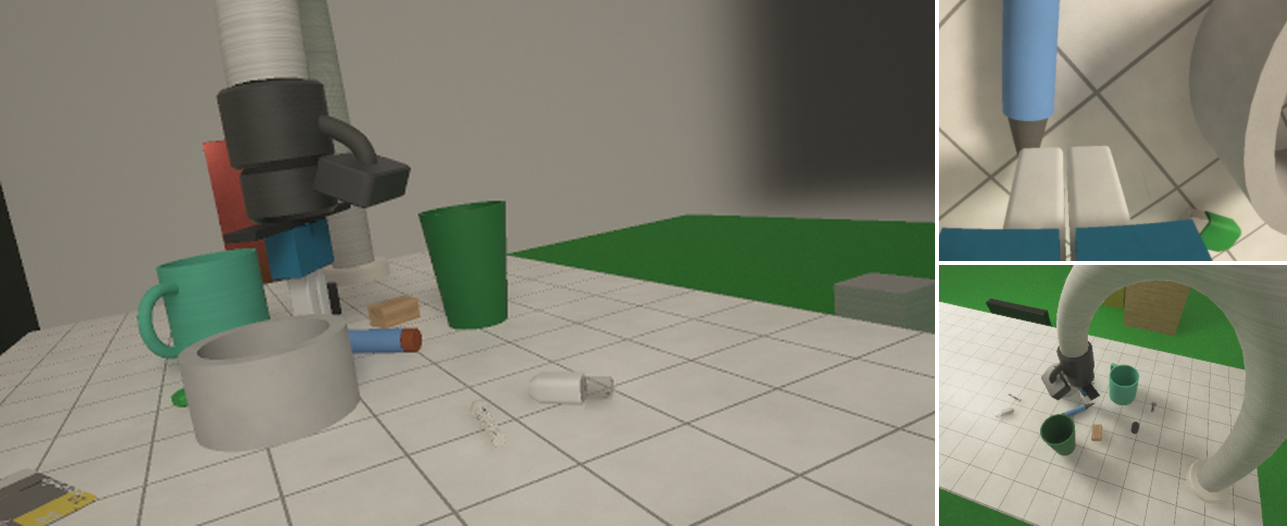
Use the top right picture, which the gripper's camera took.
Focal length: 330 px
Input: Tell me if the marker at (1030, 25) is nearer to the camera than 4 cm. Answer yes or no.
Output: No.
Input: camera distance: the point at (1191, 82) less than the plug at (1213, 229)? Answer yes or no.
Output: Yes.
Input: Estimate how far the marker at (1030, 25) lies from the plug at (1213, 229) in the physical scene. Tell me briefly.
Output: Somewhere around 12.1 cm.
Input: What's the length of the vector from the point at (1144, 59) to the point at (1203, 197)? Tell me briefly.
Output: I'd say 7.3 cm.
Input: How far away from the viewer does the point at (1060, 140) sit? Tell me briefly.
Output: It's roughly 13.1 cm from the lens.
